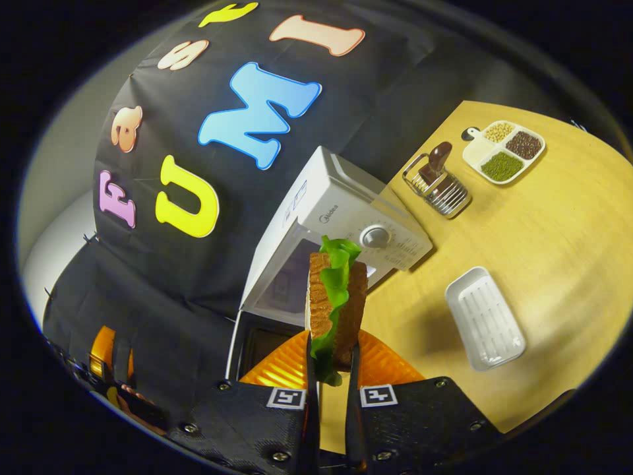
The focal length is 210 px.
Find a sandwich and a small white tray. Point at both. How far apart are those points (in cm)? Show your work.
Sandwich: at (337, 281), depth ≈ 12.4 cm
Small white tray: at (490, 332), depth ≈ 19.4 cm
Gap across the image ≈ 23.7 cm
Depth gap = 19.4 - 12.4 = 7.0 cm
Total distance = √(gap across the image² + depth gap²) = √(23.7² + 7.0²) = 24.7 cm
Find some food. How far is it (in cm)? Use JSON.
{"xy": [499, 167], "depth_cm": 26.0}
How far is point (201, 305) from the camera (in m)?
0.875
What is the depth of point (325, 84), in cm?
44.0
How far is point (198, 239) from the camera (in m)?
0.726
